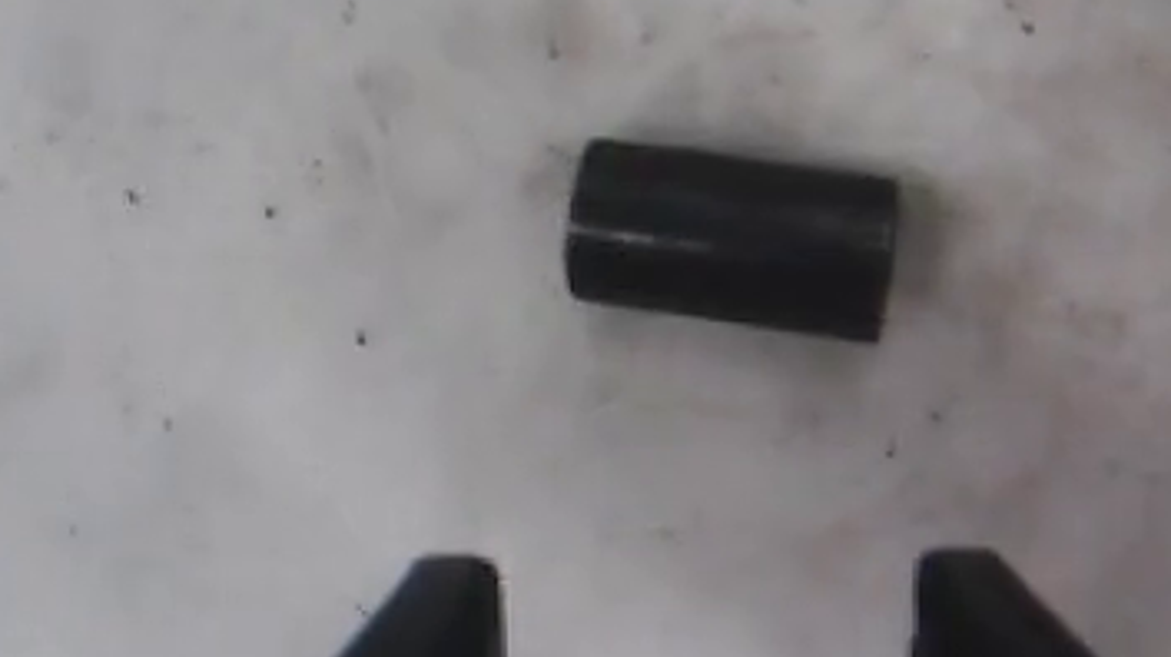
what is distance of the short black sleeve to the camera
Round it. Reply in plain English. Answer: That's 6 inches.
